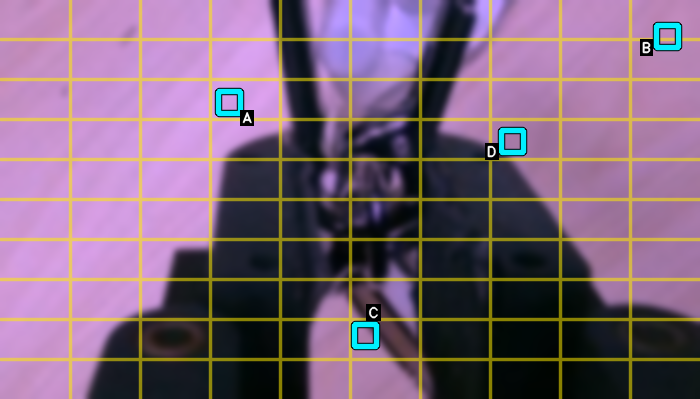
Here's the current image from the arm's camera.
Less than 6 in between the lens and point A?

No.

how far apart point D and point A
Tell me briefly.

Approximately 4.2 in.

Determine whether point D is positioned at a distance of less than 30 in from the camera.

Yes.

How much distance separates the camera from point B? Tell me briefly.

Maybe 11.9 in.

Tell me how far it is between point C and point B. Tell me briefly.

6.0 in

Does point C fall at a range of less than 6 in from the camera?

No.

